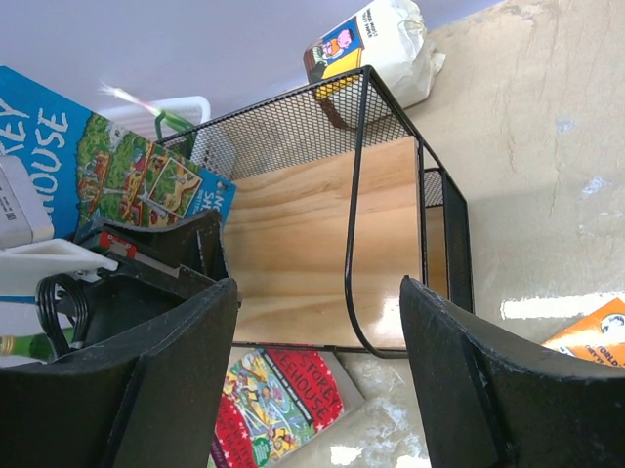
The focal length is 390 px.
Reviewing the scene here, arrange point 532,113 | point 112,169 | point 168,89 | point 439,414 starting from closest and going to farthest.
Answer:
point 439,414 < point 112,169 < point 532,113 < point 168,89

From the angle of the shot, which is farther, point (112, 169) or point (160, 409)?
point (112, 169)

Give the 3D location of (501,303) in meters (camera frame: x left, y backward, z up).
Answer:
(-0.178, -0.375, -0.063)

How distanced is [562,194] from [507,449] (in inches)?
14.64

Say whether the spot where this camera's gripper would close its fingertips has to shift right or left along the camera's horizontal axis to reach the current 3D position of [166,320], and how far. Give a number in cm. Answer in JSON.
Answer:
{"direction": "left", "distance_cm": 3.8}

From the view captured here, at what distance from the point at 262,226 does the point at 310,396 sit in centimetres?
20.8

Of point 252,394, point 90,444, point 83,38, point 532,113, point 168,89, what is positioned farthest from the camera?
point 168,89

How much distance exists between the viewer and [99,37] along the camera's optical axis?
0.518 metres

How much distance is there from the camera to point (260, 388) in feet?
1.532

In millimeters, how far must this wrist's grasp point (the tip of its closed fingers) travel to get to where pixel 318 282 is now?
146

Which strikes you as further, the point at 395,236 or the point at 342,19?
the point at 342,19

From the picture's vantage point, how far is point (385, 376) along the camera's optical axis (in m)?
0.419

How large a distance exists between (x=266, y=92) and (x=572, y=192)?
0.462 meters

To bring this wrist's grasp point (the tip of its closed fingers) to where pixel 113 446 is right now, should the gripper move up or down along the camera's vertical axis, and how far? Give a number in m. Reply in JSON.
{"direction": "down", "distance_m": 0.018}

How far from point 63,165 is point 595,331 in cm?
41.1

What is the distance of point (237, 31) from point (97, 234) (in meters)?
0.412

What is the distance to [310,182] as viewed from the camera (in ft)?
1.053

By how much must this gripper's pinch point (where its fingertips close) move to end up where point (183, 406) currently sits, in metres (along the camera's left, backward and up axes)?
(0.032, 0.057, -0.022)

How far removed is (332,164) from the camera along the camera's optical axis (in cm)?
31.3

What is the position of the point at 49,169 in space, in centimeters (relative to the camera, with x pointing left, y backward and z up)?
(16.2, -22.7, 4.2)

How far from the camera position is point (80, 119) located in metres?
0.234

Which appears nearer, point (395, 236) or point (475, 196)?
point (395, 236)

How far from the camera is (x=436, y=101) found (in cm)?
46.4

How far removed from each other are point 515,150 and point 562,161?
0.047 metres

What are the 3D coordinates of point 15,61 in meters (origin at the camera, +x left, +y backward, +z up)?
(0.458, -0.571, 0.268)

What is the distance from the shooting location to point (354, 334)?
268 mm

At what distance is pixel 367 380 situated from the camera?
0.428 meters
